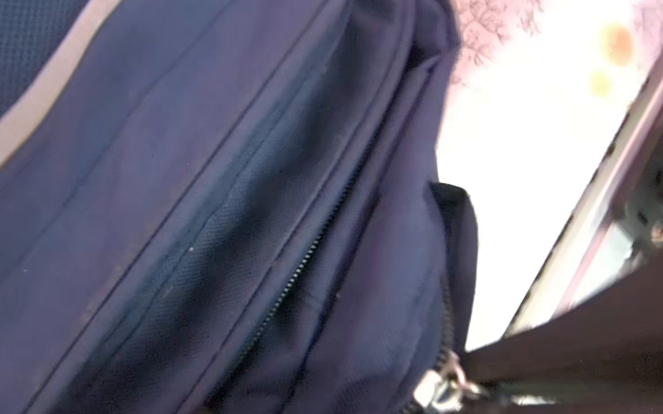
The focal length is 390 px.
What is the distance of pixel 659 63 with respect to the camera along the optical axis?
32.3 centimetres

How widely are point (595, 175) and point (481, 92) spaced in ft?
0.345

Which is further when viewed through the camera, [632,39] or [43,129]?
[632,39]

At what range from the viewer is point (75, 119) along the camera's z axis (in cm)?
9.9

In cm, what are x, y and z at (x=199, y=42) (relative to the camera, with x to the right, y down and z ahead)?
(-3.7, -4.3, 10.5)

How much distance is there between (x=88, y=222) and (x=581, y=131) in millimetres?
315

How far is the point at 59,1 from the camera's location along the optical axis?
106 mm

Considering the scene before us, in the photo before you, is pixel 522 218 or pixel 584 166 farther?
pixel 584 166

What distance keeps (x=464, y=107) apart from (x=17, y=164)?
24.2 cm

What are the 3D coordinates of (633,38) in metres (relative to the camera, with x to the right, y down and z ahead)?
(0.236, -0.124, 0.317)

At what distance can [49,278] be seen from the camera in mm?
88

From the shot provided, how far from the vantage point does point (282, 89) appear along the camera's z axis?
10.1 cm

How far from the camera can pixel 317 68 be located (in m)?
0.108

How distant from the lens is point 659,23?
329 millimetres

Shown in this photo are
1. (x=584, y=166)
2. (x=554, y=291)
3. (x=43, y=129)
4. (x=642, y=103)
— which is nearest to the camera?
(x=43, y=129)

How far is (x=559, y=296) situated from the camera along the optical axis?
0.262 metres

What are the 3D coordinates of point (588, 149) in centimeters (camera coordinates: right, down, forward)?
(18.4, -3.8, 28.8)

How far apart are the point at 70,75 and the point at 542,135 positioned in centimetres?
28.0

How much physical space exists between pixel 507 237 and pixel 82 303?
0.241 metres

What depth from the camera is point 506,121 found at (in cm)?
26.9

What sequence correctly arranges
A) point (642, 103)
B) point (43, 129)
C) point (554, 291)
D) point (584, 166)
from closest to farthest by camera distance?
point (43, 129)
point (554, 291)
point (584, 166)
point (642, 103)
